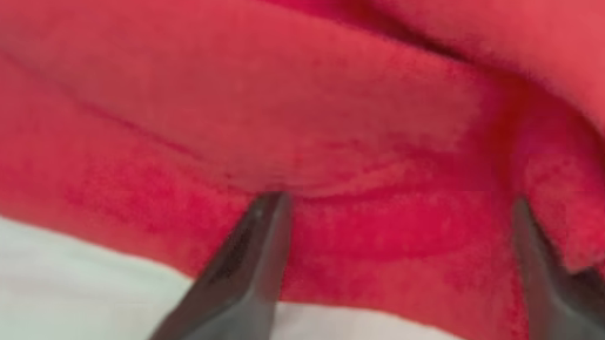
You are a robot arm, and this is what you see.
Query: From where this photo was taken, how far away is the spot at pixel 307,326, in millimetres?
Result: Roughly 93 millimetres
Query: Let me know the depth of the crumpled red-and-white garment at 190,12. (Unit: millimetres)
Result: Roughly 88 millimetres
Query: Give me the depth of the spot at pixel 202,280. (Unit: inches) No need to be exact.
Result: Roughly 3 inches
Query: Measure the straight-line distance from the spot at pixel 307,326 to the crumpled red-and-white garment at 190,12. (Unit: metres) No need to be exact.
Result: Roughly 0.05 metres
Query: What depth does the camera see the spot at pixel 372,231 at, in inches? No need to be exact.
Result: Roughly 4 inches
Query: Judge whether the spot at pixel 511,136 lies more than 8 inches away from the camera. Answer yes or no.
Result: No
